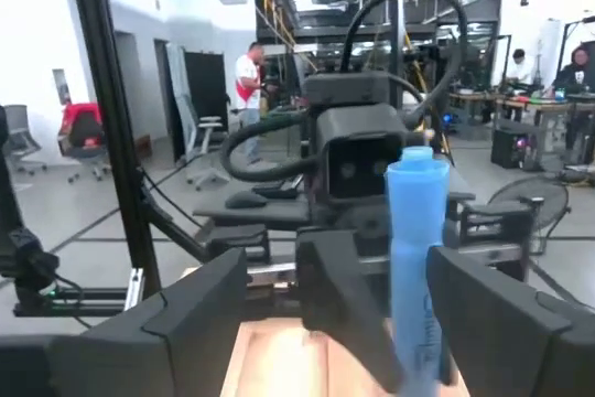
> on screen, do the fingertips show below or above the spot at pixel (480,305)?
above
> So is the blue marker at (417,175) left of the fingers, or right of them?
right
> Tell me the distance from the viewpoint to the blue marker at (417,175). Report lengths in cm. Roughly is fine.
11
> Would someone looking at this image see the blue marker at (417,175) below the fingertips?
no
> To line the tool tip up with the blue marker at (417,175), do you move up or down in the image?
up
